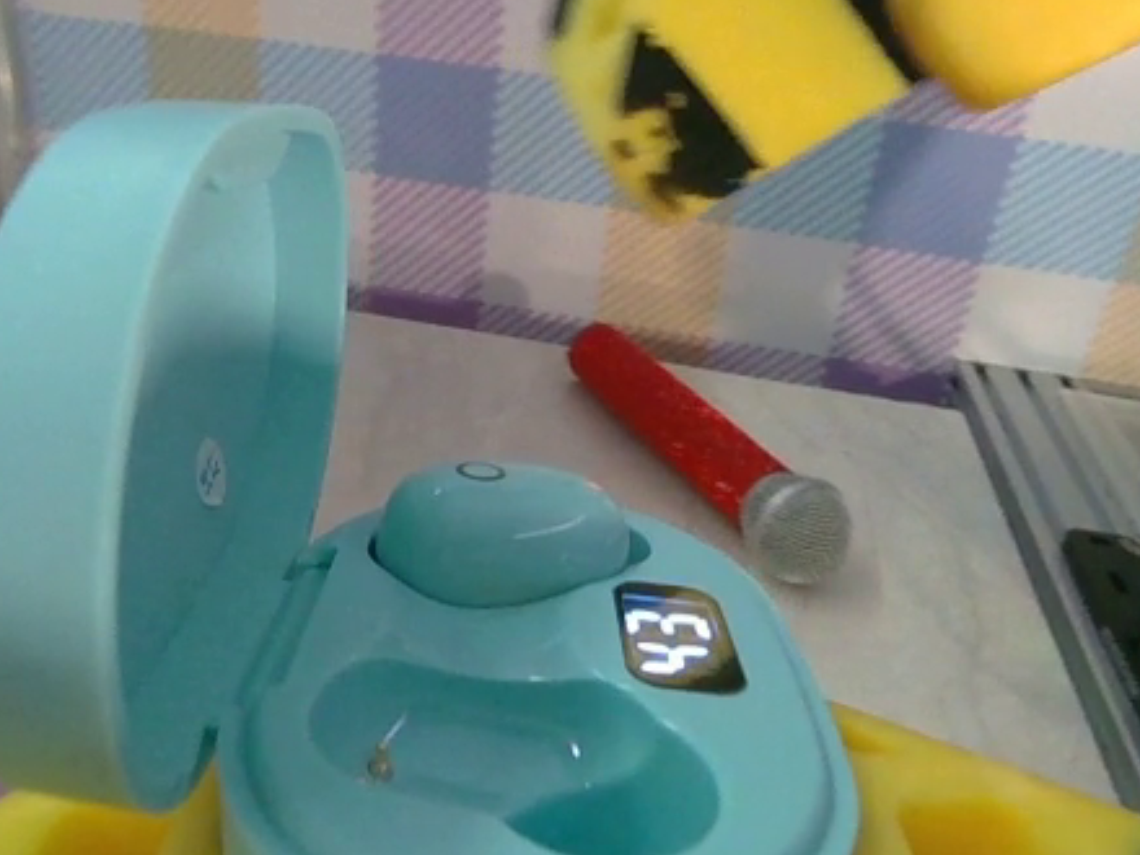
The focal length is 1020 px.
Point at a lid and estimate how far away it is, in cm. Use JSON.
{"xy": [107, 356], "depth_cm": 4.6}
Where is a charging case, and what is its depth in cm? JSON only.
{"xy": [516, 731], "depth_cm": 6.8}
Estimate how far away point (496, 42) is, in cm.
69.9
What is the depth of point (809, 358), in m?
0.756
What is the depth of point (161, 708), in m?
0.062
